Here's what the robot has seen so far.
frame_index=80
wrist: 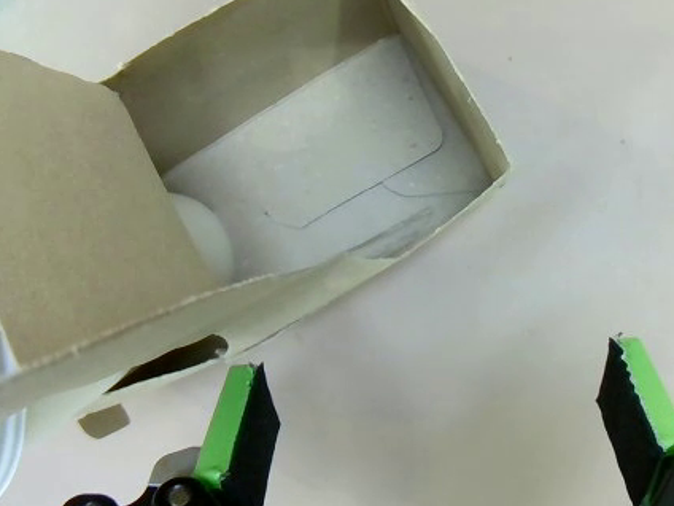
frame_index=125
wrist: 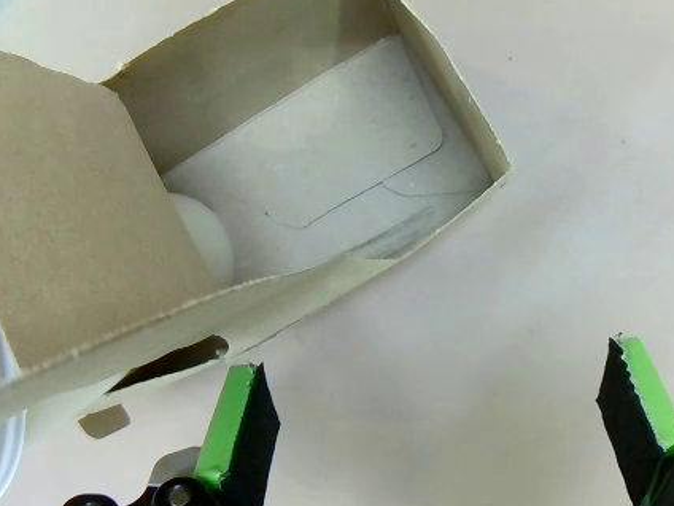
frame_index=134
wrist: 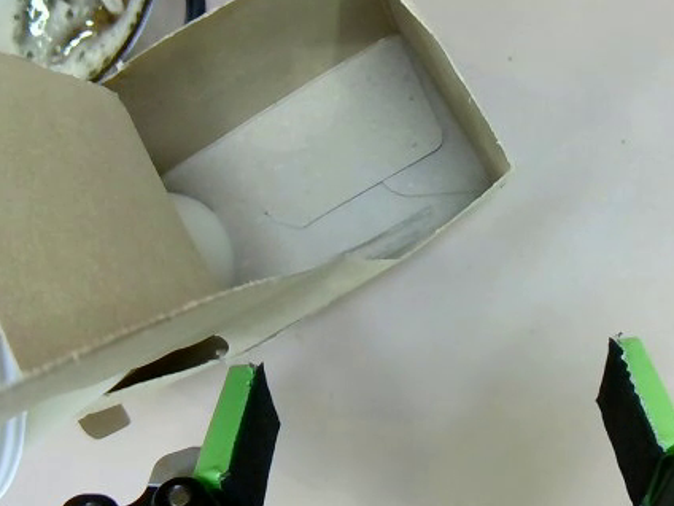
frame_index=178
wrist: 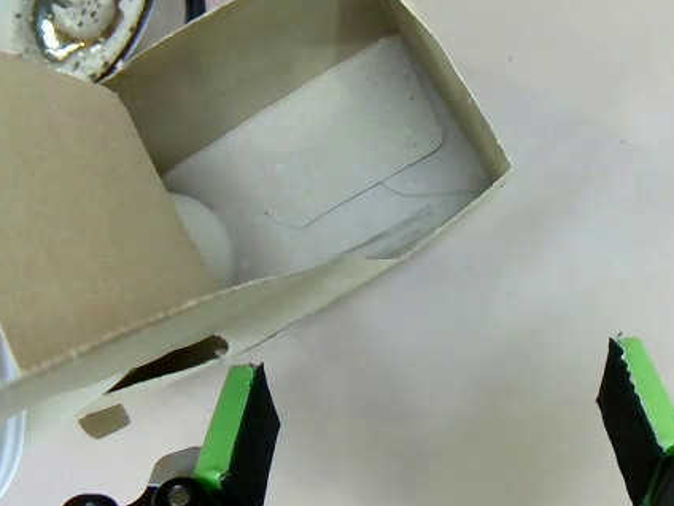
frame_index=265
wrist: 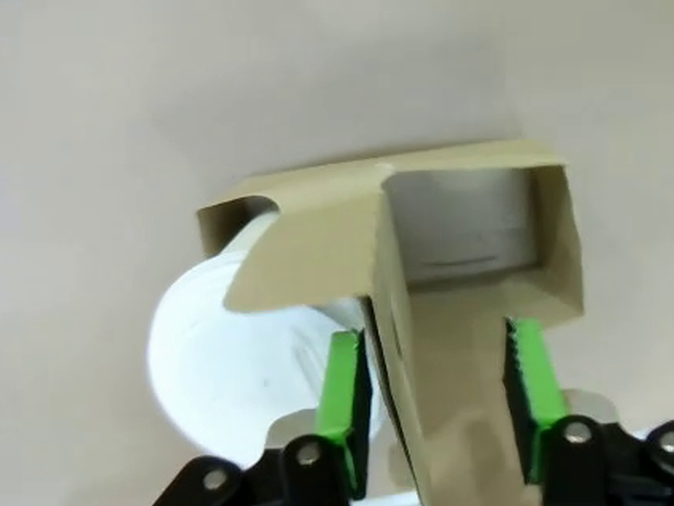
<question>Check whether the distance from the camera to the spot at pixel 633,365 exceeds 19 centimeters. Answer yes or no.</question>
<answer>Yes.</answer>
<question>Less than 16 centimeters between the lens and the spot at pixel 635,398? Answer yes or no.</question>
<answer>No.</answer>
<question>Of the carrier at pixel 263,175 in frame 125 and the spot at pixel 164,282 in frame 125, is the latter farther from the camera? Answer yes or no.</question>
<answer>No.</answer>
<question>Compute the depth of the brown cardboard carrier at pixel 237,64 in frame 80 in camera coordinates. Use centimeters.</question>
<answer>About 20.1 centimeters.</answer>
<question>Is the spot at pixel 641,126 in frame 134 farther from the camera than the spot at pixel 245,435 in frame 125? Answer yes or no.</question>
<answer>Yes.</answer>
